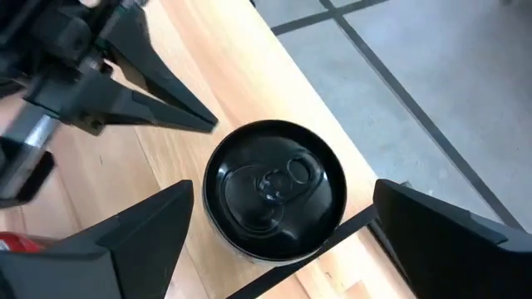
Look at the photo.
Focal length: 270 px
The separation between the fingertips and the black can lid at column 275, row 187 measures 29 millimetres.
